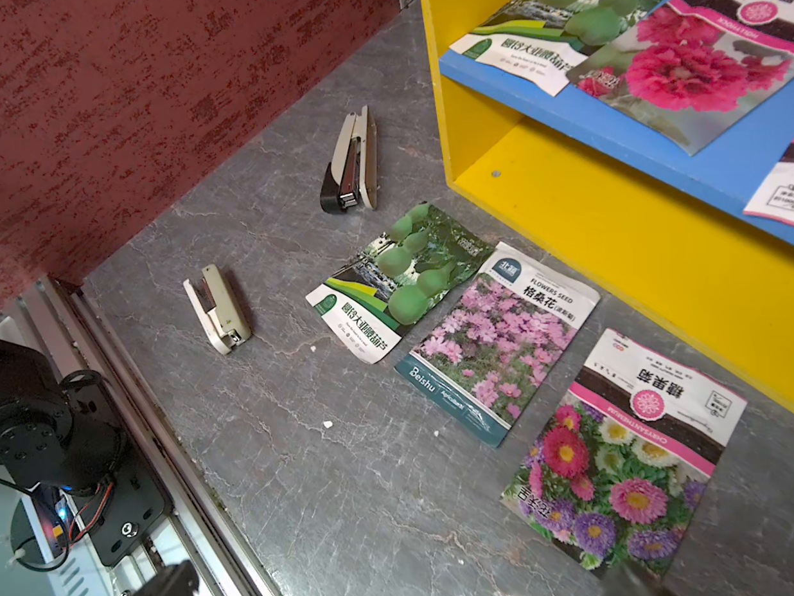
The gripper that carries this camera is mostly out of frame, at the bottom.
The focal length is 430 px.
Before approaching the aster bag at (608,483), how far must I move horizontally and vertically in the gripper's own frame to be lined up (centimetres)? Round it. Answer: 16 cm right, then 15 cm down
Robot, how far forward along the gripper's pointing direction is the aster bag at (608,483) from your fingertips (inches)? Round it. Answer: 7 in
